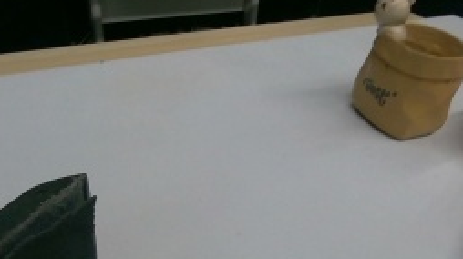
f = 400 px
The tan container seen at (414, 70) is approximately 7.5 cm in width.
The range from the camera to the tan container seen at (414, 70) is 30.0 cm.
